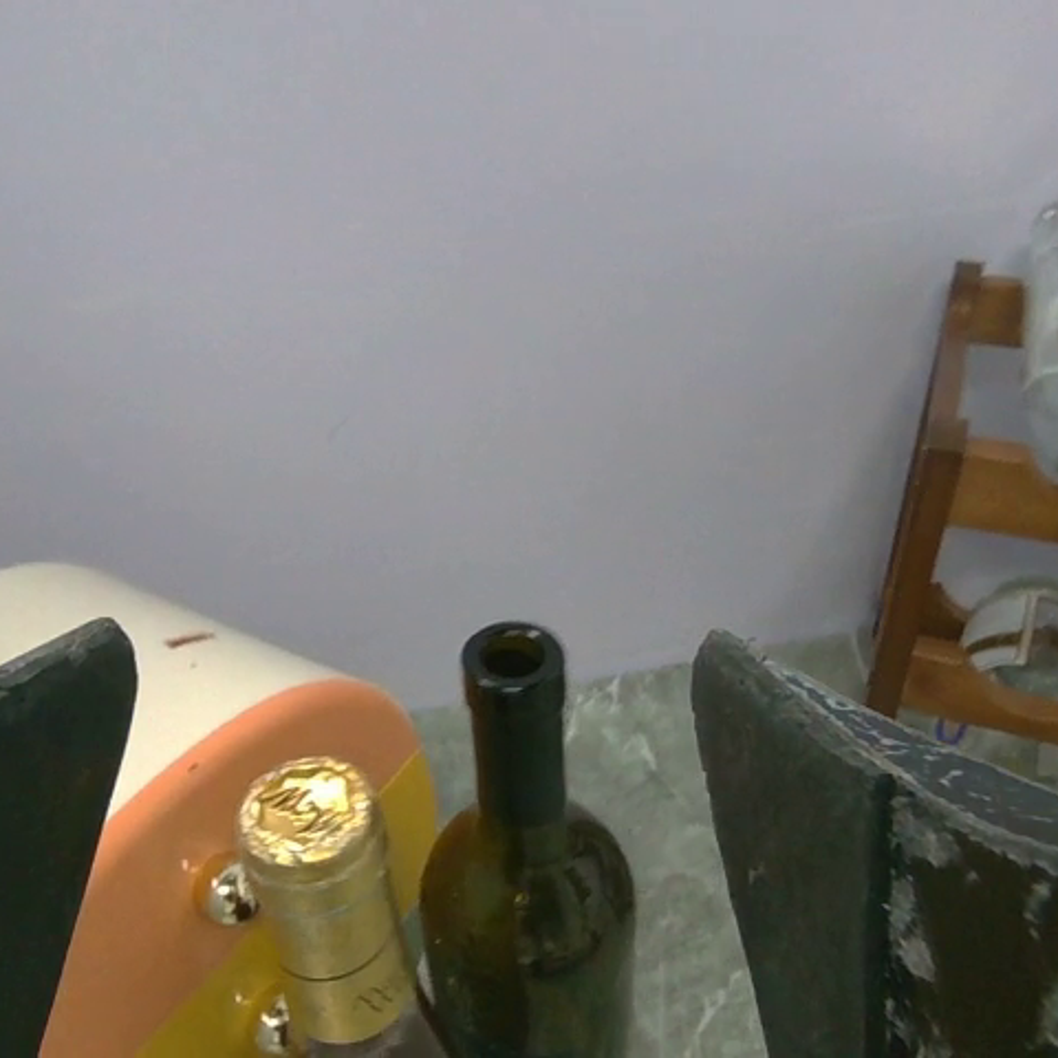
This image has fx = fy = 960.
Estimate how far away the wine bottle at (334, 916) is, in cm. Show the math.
Real size ≈ 2.5 cm
Edges: (274, 933), (393, 901)
Size in pixels = sqrt((393 - 274)^2 + (933 - 901)^2) = 123 px
Distance from the camera = focal length * real size / size in pixels = 960 * 2.5 / 123 = 19.5 cm
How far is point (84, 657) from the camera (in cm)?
12.9
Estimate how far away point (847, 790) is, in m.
0.092
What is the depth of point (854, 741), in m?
0.097
